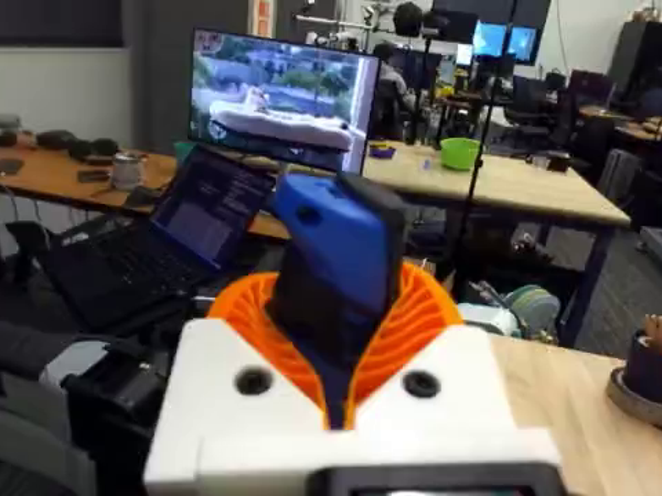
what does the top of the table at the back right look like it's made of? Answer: light-coloured wood
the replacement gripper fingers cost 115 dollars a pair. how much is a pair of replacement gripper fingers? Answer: 115 dollars
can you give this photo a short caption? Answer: gripper's view of a busy workshop
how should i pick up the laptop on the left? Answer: close the lid gently first, then lift it from the base with a firm grip.
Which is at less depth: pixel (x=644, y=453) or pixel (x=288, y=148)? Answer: Pixel (x=644, y=453).
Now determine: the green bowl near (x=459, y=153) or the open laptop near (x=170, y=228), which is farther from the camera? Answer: The green bowl.
